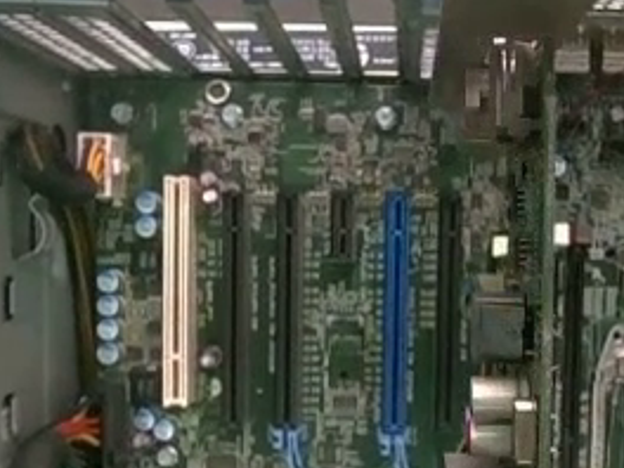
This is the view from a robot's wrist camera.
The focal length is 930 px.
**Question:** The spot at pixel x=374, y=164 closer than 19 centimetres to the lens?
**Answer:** no

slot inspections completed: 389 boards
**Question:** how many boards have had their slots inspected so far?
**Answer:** 389 boards

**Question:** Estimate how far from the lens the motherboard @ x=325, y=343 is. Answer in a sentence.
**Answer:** The motherboard @ x=325, y=343 sits 36.0 centimetres from the camera.

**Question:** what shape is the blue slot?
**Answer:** It's a long, narrow rectangular bar.

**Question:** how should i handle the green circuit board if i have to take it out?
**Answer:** By the edges, static-grounded

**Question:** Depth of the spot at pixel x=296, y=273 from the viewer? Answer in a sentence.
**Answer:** Measured from the camera, the spot at pixel x=296, y=273 is 36.2 centimetres away.

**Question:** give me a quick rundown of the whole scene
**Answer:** It's the inside of an open computer case, with a green circuit board carrying a row of expansion slots, mostly black plus one white and one blue. Cables run down the left side next to a grey metal panel, and metal slot covers line the top. Another board stands upright toward the right.

